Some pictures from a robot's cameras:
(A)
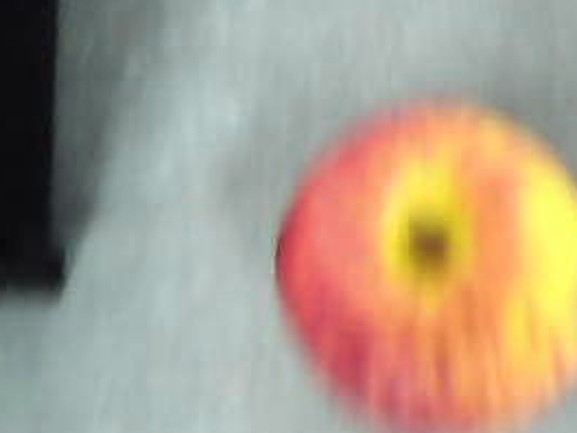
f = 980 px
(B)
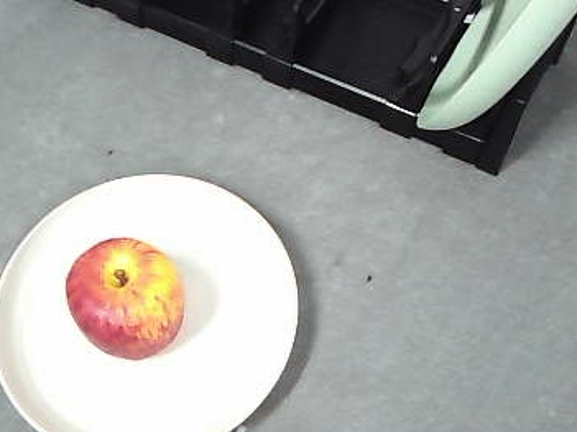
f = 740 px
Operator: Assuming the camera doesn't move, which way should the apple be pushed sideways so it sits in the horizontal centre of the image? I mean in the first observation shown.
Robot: left
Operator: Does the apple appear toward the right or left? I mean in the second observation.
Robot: left
